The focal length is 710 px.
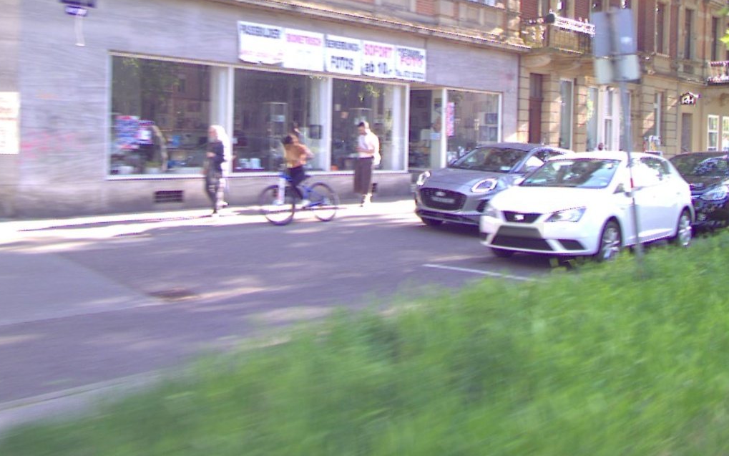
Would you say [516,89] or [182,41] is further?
[516,89]

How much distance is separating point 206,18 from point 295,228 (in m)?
4.90

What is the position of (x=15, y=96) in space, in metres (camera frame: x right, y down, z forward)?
(-5.84, -2.08, 11.35)

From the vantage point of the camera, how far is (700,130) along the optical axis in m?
32.7

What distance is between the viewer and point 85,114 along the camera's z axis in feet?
40.0

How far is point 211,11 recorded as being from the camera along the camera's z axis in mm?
13771

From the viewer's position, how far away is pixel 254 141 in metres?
23.6

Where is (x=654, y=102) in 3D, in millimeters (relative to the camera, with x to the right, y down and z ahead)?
(11498, -4833, 28784)

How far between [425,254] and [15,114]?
7136mm

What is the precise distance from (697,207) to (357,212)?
19.7ft

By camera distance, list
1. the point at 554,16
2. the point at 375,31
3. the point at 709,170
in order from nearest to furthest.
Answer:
the point at 709,170
the point at 375,31
the point at 554,16

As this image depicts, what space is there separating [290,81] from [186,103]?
4.19 meters

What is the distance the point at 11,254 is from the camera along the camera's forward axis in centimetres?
878

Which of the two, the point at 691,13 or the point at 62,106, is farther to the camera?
the point at 691,13

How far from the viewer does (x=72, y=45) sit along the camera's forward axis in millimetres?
11877

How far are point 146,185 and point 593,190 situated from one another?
8.12m

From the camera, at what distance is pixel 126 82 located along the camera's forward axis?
17.9 m

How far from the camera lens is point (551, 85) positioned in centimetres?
2345

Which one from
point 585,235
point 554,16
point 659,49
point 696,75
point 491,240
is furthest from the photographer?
point 696,75

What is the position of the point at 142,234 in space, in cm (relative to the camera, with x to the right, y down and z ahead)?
(-340, 10, 1071)

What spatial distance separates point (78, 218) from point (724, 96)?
31583 millimetres

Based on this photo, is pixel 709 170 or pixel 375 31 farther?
pixel 375 31

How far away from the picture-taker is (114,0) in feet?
40.3
